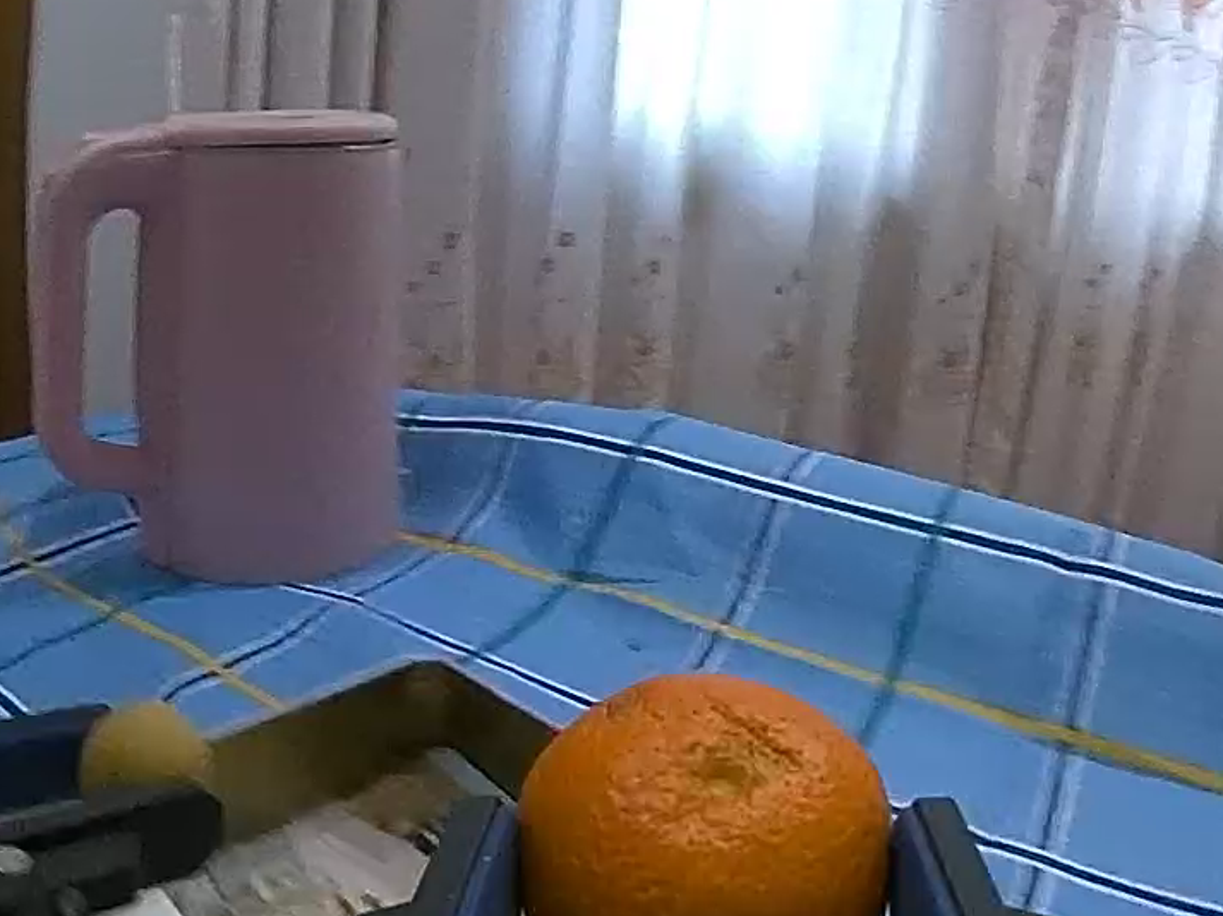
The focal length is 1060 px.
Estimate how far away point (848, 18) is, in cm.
125.2
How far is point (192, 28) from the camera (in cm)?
81.8
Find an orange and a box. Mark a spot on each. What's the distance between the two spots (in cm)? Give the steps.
Orange: pixel (705, 856), depth ≈ 10.7 cm
Box: pixel (414, 728), depth ≈ 34.4 cm
Offset in the image plane ≈ 10.0 cm
Depth offset = 34.4 - 10.7 = 23.7 cm
Distance = sqrt(offset in the image plane^2 + depth offset^2) = sqrt(10.0^2 + 23.7^2) = 25.7 cm
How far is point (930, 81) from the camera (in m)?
1.351
